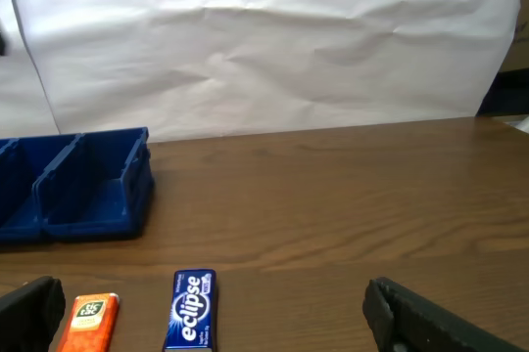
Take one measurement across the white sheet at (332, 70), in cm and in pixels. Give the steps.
True span ~ 79.9 cm
Opposite edges: (42, 70), (498, 70)
Apparent span = 498 - 42 = 456 px
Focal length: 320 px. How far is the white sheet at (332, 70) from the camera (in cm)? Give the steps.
Depth = focal length * true span / apparent span = 320 * 79.9 / 456 = 56.1 cm
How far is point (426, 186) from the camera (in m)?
0.432
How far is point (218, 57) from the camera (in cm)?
53.6
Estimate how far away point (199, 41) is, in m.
0.522
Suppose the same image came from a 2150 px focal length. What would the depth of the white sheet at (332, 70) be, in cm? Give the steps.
Depth = focal length * true span / apparent span = 2150 * 79.9 / 456 = 376.7 cm
